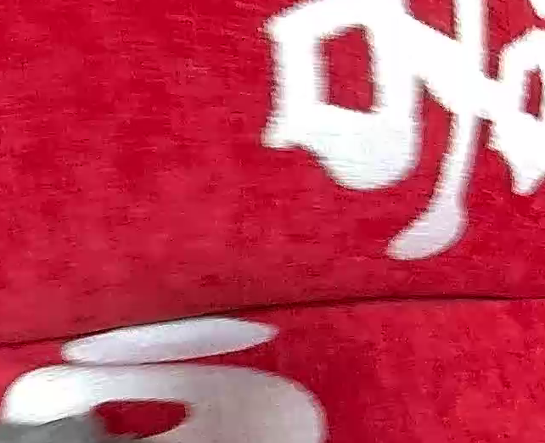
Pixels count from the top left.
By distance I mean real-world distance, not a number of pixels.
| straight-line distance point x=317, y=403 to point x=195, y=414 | 5.3 centimetres |
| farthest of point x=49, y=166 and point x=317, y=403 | point x=317, y=403 |
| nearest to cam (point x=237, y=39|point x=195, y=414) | point x=237, y=39 |
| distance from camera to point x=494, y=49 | 17.5 centimetres |
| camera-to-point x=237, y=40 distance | 16.3 centimetres |
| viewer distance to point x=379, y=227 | 20.7 centimetres |
